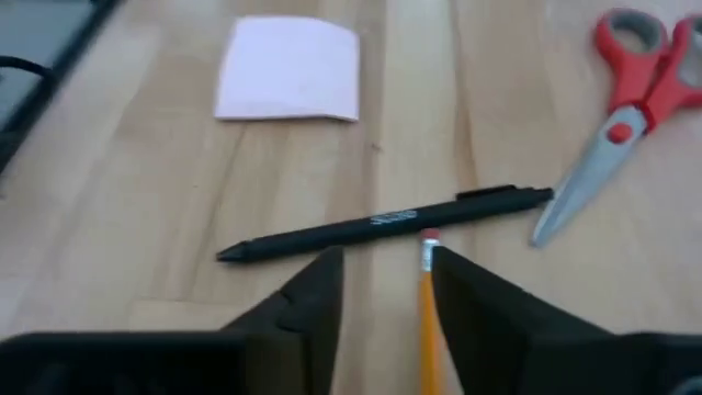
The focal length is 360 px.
Give me the fingertip distance to the black pen. No need to be exact. Reply in plain English. About 4 centimetres from the black pen.
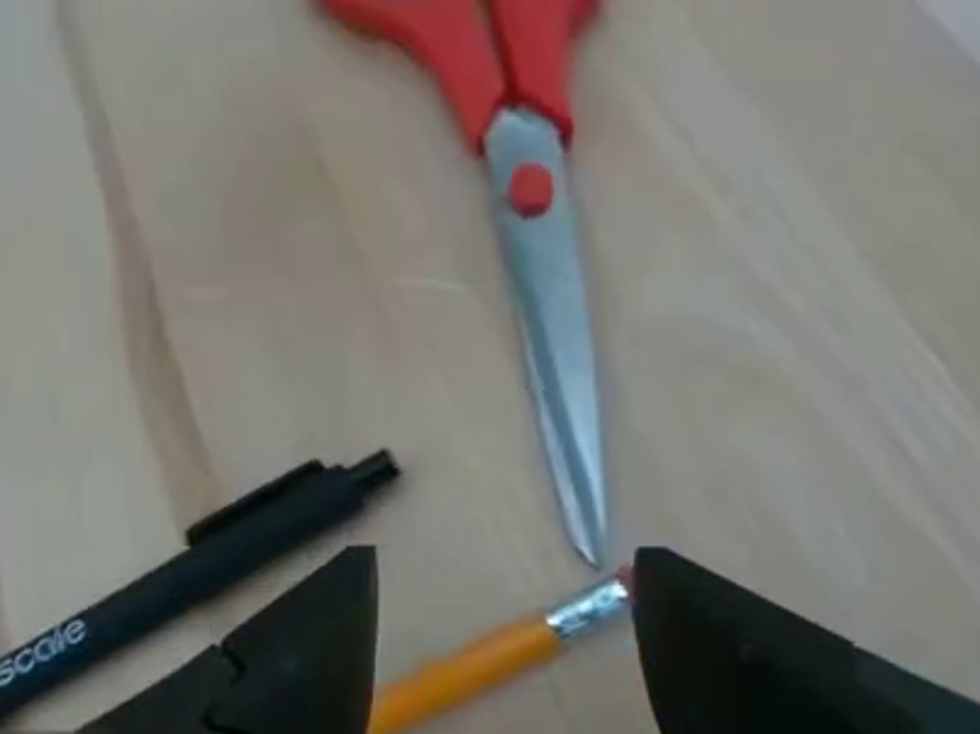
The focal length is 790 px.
Give me the fingertip distance to the orange pencil located at (483, 664). No need to be exact. Reply in plain English. About 3 centimetres from the orange pencil located at (483, 664).
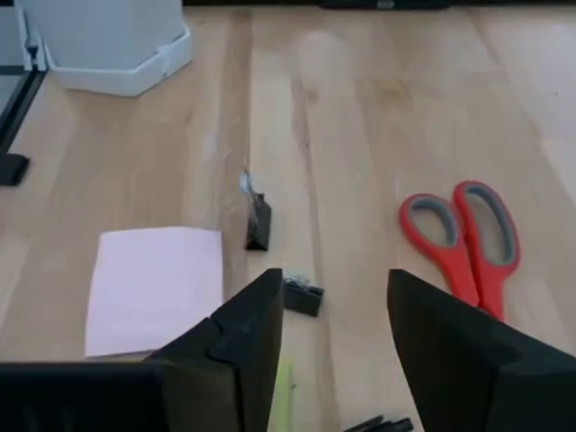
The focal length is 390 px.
Give me the fingertip distance to the red-handled scissors located at (469, 245). No need to be exact. Reply in plain English. About 17 centimetres from the red-handled scissors located at (469, 245).
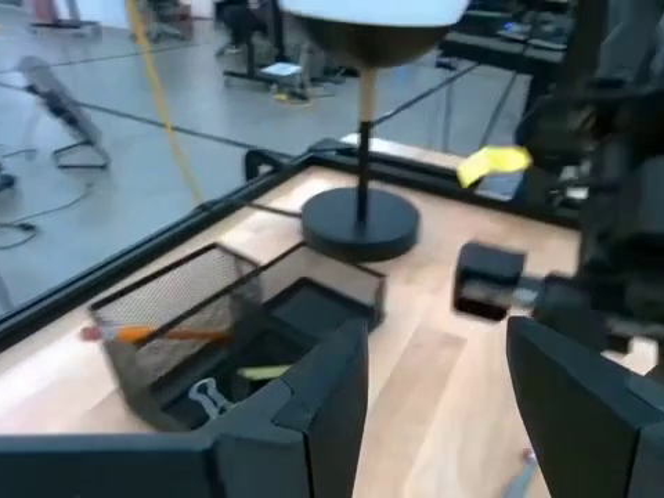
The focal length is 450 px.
Give me the fingertip distance to the orange pencil located at (130, 334). No need to be exact. Reply in plain English. About 23 centimetres from the orange pencil located at (130, 334).
